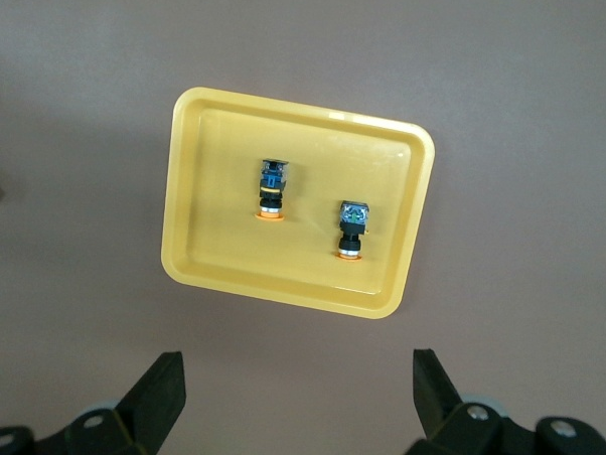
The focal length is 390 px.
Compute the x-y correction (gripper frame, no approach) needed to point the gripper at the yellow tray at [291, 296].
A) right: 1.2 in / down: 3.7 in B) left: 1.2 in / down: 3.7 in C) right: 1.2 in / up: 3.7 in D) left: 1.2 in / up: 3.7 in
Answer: B
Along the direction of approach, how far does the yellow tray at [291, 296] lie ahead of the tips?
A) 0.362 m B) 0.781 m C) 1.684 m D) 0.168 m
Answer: A
